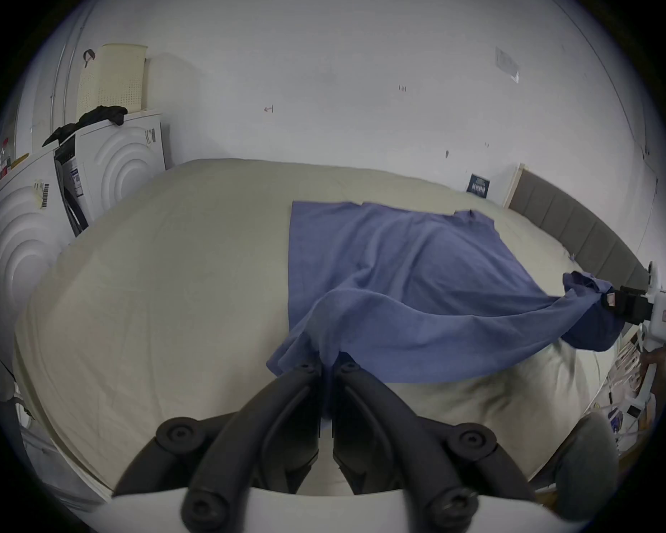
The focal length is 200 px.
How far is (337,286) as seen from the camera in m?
0.261

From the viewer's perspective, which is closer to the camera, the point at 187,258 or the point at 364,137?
the point at 187,258

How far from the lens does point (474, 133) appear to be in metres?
0.825

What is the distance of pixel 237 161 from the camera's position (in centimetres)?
84.2

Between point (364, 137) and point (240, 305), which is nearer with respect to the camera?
point (240, 305)

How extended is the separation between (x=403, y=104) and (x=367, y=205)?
2.601 feet

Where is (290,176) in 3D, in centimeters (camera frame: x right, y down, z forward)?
(-14.8, -31.5, 65.5)

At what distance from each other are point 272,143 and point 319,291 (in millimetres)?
965

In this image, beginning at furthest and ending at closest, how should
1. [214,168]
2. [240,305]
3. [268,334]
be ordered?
1. [214,168]
2. [240,305]
3. [268,334]

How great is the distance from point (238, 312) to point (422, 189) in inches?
32.78

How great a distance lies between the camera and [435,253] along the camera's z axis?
346 millimetres

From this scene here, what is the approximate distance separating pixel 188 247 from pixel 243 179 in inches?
15.47

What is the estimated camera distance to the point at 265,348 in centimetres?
18.6

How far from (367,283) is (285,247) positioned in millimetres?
142

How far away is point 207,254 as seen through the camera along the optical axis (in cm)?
28.4

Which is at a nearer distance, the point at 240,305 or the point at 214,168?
the point at 240,305

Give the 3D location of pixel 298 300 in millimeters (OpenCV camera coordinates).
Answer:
(-42, 41, 240)

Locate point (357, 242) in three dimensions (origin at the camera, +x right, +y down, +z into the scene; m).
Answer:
(0.042, -0.041, 0.344)

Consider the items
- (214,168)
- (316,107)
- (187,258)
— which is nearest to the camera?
(187,258)

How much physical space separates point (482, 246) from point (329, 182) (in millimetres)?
495

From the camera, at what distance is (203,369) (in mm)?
155

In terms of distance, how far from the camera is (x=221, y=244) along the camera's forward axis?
1.007ft

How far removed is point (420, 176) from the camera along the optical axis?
1.019 meters
